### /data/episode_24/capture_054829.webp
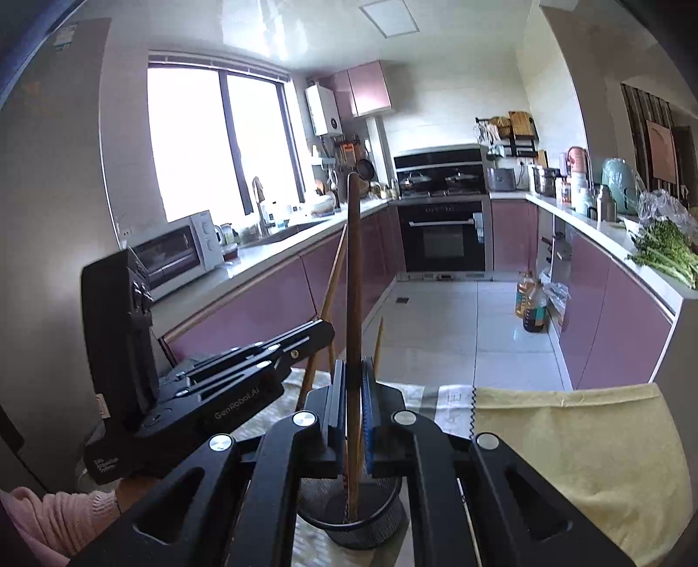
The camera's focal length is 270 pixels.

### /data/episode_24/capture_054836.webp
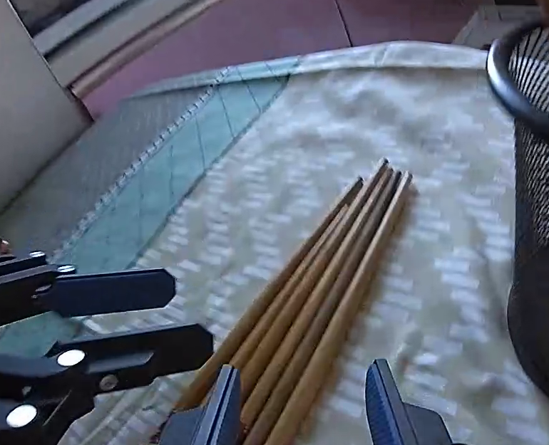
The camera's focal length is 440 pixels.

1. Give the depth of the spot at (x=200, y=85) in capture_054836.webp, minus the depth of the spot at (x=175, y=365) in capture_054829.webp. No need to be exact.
-0.2 m
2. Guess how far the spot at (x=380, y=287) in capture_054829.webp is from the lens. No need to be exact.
2.2 m
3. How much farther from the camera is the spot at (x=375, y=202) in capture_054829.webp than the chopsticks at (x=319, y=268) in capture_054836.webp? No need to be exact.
2.1 m
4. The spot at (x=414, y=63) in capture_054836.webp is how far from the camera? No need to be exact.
0.3 m
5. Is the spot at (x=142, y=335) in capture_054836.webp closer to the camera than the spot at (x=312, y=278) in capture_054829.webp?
yes
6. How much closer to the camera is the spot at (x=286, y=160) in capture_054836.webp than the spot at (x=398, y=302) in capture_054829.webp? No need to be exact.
2.0 m
